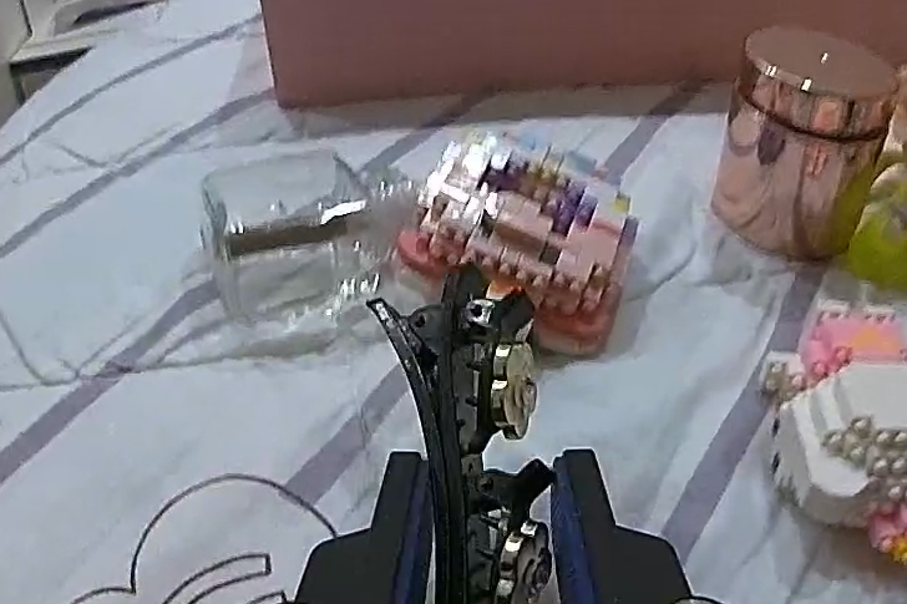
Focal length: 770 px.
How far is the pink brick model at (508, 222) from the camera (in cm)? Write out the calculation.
Actual span: about 5.1 cm
Edges: (429, 177), (621, 288)
Apparent span = sqrt((621 - 429)^2 + (288 - 177)^2) = 222 px
Depth = focal length * actual span / apparent span = 770 * 5.1 / 222 = 17.7 cm
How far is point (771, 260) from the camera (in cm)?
19.9
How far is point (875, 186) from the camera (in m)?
0.191
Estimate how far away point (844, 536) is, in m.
0.132
